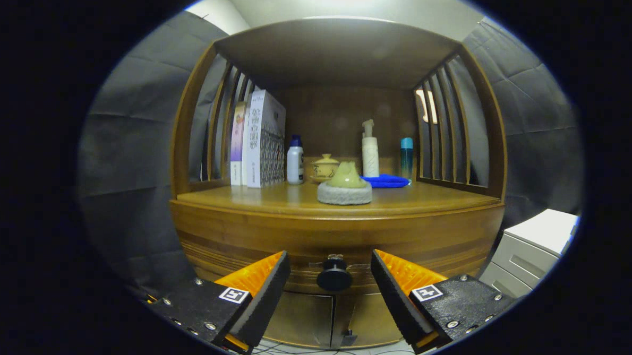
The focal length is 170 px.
Could you tell me how far apart point (218, 211) and point (351, 199) really are in centimeters?
About 17.3 centimeters

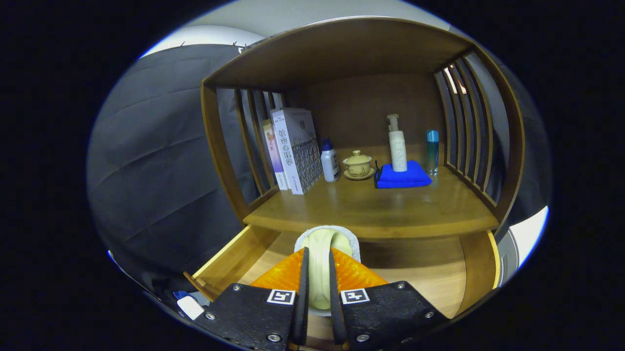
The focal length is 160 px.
Could you tell me how far apart point (425, 185) and point (281, 102) really are in centimeters?
About 52.8 centimeters

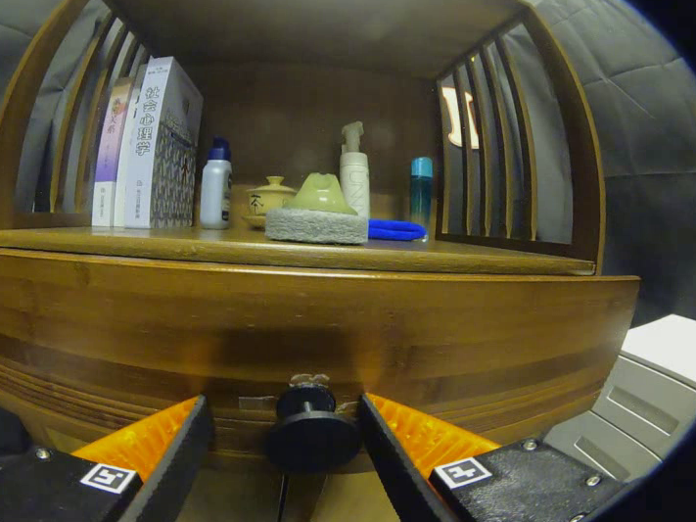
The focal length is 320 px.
Could you tell me how far apart point (371, 79) and point (82, 471) really are in centimeters?
About 67.6 centimeters

